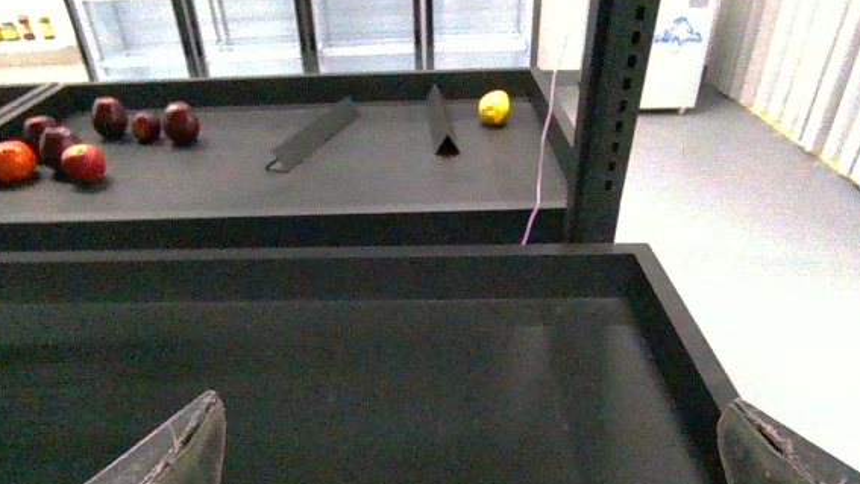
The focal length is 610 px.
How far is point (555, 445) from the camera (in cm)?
59.8
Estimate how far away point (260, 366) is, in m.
0.703
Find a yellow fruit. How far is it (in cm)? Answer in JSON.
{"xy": [493, 105], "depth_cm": 130.5}
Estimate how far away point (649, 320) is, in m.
0.720
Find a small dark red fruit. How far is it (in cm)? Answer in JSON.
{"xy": [109, 117], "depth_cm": 133.8}
